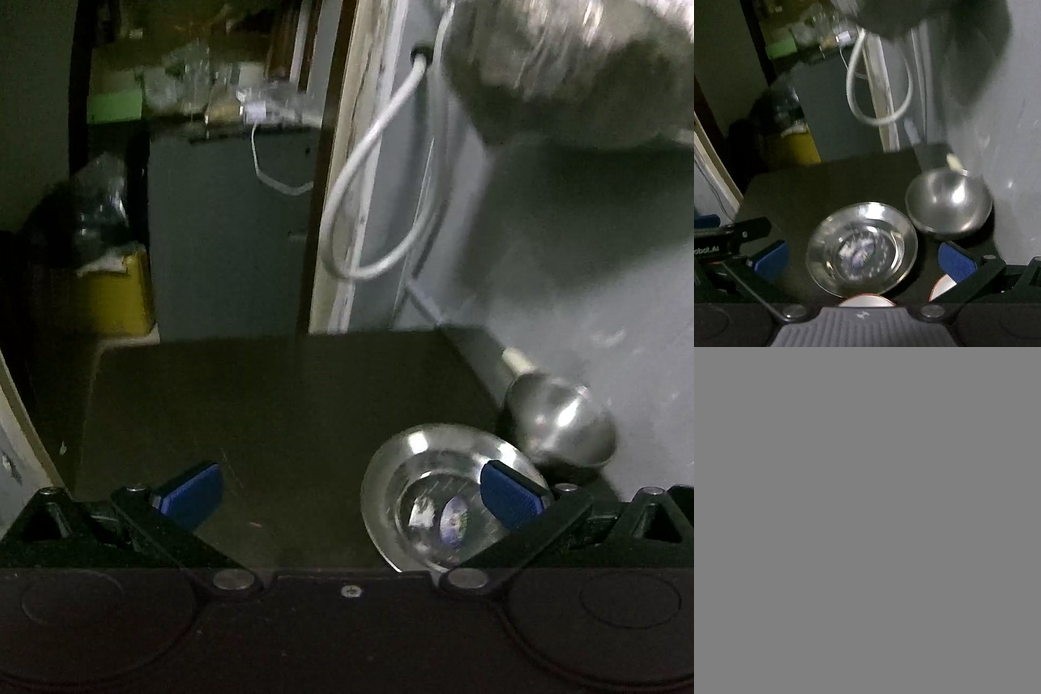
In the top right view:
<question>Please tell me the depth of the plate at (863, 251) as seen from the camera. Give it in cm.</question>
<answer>33.2</answer>
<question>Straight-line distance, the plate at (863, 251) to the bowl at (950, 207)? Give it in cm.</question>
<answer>14.7</answer>
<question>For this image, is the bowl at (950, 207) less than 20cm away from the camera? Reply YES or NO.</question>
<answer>NO.</answer>
